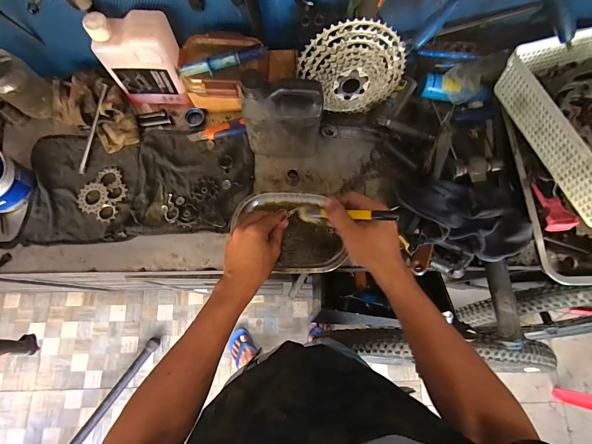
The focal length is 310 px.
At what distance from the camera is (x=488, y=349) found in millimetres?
692

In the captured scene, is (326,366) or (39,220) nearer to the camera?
(326,366)

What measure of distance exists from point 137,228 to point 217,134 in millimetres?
237

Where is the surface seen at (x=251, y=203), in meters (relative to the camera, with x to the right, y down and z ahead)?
(-0.085, -0.036, 0.584)

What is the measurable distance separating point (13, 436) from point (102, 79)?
139.4cm

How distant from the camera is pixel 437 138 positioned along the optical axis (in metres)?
0.548

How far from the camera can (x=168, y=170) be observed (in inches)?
24.06

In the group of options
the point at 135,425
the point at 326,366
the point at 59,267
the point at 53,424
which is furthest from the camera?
the point at 53,424

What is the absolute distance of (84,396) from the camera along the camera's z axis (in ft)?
4.056

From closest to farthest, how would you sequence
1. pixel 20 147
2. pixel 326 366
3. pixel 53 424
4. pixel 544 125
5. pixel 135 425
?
pixel 135 425 < pixel 326 366 < pixel 544 125 < pixel 20 147 < pixel 53 424

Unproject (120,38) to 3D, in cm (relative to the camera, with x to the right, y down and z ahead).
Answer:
(-28.2, -29.5, 49.8)

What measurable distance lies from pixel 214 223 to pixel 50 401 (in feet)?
4.098

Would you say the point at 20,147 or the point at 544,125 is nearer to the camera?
the point at 544,125

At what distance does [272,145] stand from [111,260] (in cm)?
36.3

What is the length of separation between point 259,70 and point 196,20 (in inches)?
5.28

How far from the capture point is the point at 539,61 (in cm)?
56.6

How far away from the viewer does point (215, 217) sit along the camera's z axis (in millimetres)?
591

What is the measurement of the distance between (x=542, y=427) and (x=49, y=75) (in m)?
2.032

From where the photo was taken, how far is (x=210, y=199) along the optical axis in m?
0.599

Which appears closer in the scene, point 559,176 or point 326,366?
point 326,366

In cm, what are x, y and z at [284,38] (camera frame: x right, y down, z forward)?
(-2.1, -32.7, 55.5)

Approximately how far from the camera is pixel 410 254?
55.6cm

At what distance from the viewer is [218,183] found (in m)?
0.611
